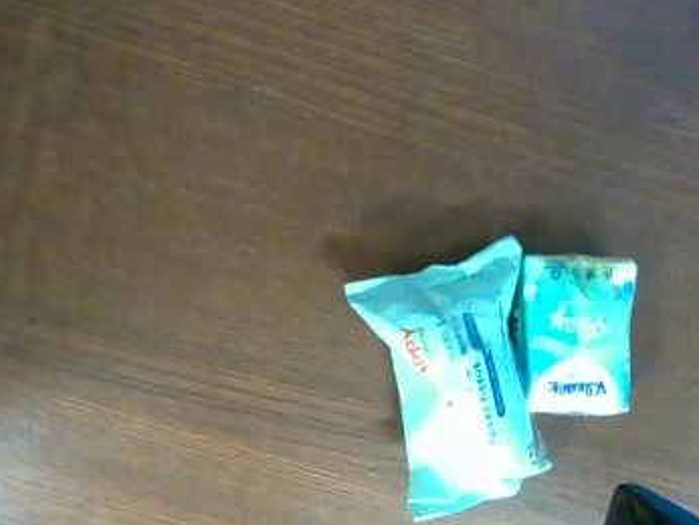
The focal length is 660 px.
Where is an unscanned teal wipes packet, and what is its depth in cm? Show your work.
Position in the image: (437, 311)
Endpoints: (432, 268), (498, 497)
Size in pixels = sqrt((498 - 432)**2 + (497 - 268)**2) = 238 px
Real size ~ 12.1 cm
Distance = focal length * real size / size in pixels = 660 * 12.1 / 238 = 33.6 cm
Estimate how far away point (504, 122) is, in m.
0.331
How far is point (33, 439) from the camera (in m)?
0.358
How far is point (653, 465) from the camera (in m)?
0.346
